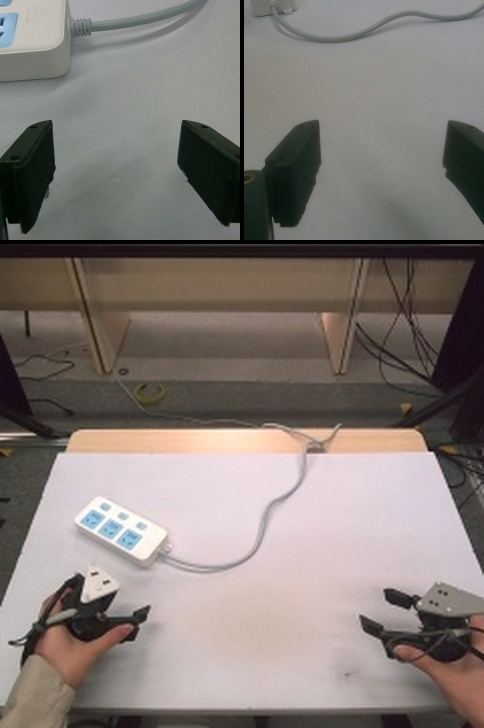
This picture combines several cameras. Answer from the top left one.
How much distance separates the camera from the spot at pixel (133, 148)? 0.138 meters
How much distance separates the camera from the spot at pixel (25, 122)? 0.142 meters
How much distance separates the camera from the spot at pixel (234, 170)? 0.070 meters
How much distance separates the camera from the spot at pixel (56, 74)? 0.153 meters
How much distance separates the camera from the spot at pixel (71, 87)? 0.157 meters
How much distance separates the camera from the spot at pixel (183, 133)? 0.096 meters
